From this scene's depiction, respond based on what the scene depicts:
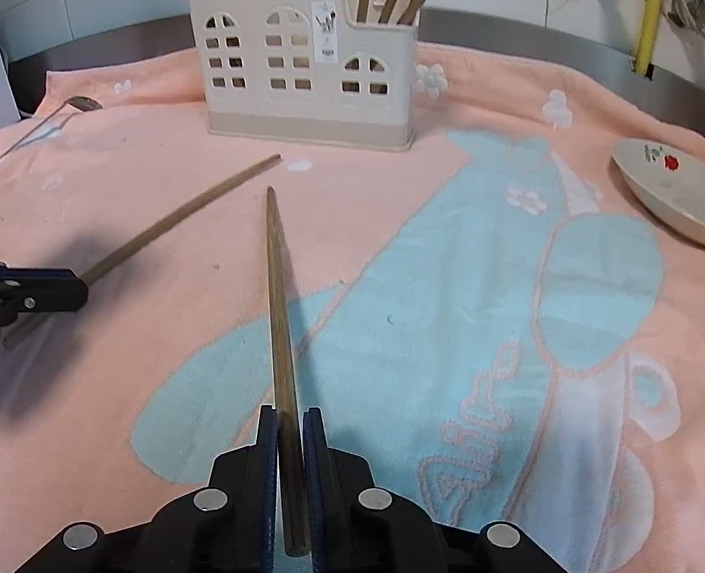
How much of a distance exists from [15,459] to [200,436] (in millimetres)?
87

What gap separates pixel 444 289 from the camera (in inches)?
8.24

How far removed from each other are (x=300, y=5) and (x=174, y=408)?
28.9 cm

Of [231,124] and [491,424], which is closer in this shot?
[491,424]

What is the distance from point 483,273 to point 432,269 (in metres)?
0.03

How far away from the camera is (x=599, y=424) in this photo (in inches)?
5.91

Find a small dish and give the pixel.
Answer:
(693, 194)

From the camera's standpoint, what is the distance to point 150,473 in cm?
12.9

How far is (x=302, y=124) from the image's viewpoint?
337 mm

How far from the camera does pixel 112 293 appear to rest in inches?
7.84

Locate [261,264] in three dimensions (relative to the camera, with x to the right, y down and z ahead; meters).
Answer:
(-0.048, -0.012, 0.220)

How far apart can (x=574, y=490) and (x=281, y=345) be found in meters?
0.13

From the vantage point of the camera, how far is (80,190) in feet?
0.95

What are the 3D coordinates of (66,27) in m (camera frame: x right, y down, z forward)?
(-0.422, -0.425, 0.448)

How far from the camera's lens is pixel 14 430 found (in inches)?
5.17

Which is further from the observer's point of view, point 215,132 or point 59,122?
point 59,122

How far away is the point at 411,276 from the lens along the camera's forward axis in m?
0.22

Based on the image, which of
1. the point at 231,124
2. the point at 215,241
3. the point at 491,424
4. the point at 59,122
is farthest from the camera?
the point at 59,122
